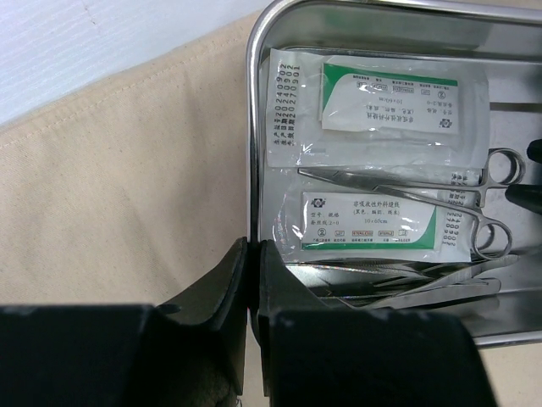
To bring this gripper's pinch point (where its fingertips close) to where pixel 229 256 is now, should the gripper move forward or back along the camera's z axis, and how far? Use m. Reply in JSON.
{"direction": "back", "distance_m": 0.031}

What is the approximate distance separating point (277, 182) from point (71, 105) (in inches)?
4.11

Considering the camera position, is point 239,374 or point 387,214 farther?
point 387,214

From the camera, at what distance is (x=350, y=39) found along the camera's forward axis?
0.522ft

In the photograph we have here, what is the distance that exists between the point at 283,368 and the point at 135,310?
16mm

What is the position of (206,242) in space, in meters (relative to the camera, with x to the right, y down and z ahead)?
(-0.033, 0.018, 0.174)

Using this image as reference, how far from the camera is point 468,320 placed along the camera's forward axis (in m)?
0.184

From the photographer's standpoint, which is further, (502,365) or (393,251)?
(502,365)

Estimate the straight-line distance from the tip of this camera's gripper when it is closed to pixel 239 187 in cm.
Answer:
3.8

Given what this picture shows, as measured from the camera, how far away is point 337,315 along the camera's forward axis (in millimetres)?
33

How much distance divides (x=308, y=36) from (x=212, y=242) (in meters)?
0.111

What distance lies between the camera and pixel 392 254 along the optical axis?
182 millimetres

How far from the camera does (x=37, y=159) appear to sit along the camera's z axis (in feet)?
0.508

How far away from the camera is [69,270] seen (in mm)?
164

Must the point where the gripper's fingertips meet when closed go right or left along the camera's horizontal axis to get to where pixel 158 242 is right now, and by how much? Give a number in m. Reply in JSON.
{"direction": "left", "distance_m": 0.051}

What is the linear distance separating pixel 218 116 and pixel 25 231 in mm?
108

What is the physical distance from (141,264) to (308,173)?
98 mm

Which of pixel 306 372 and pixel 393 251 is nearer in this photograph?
pixel 306 372

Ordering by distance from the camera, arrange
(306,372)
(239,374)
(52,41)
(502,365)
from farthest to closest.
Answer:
(502,365), (52,41), (239,374), (306,372)

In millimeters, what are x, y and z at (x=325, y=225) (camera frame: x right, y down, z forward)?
(30, 9, 177)

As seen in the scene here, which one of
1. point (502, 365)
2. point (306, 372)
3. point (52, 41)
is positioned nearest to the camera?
point (306, 372)

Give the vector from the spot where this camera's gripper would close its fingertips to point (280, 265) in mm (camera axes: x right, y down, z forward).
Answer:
(9, 2, -42)

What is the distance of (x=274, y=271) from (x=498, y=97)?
0.581ft

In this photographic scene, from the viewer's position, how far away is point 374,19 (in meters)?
0.141

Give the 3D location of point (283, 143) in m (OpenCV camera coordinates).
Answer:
(0.007, -0.032, 0.167)

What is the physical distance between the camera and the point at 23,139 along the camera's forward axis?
0.502 ft

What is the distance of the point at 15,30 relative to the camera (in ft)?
0.490
